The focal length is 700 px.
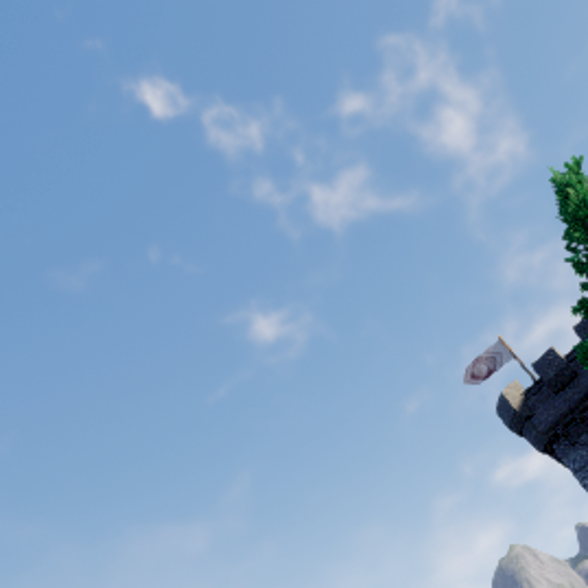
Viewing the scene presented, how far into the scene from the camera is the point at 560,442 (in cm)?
2938

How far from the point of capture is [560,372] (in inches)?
1175

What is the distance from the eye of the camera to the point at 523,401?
101ft

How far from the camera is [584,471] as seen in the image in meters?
28.1

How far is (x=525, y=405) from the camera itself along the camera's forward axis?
30685 millimetres

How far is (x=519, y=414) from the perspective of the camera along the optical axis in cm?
3040
